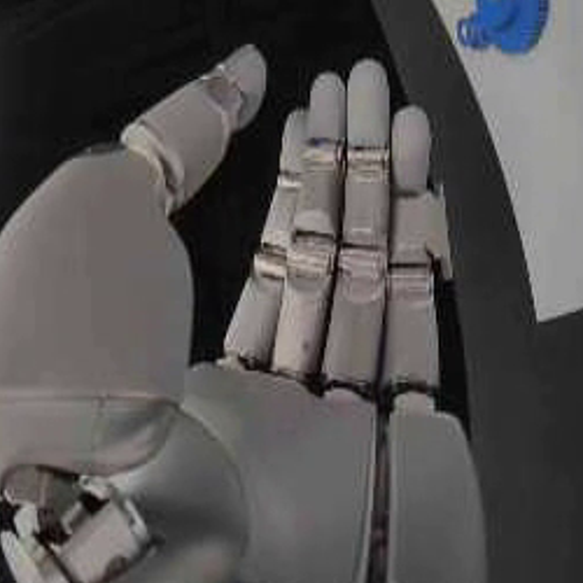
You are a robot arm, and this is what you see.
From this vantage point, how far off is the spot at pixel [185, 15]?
65 centimeters
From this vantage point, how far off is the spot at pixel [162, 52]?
64 centimeters
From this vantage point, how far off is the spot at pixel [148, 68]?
64 centimeters
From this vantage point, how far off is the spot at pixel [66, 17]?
68 centimeters
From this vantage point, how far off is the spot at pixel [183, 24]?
65 centimeters
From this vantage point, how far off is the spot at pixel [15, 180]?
64 centimeters
